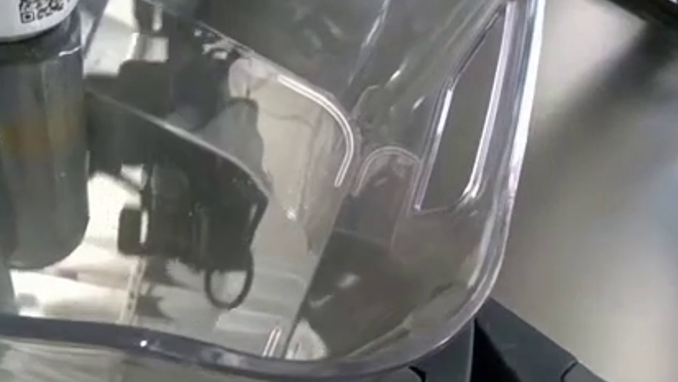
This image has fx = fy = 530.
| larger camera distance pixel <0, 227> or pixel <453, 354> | pixel <0, 227> |
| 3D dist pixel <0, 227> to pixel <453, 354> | 15 cm |
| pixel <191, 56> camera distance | 24 cm |
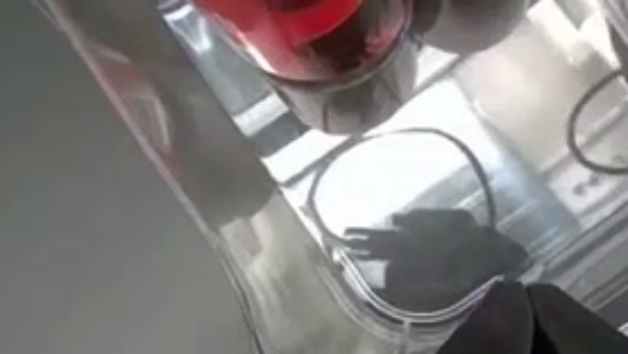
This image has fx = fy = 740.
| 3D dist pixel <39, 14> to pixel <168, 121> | 6 cm |
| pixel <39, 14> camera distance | 28 cm |
